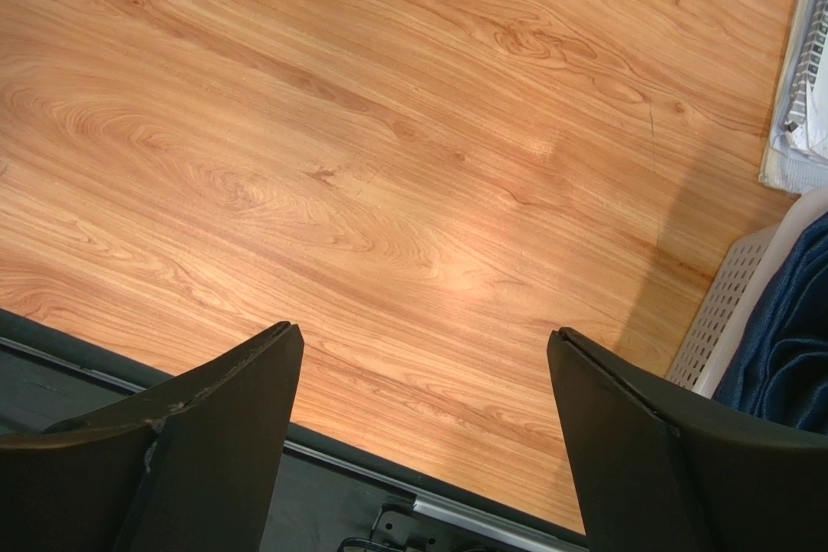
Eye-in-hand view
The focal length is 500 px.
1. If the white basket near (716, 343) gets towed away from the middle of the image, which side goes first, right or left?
right
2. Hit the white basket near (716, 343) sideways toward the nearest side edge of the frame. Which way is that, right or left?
right
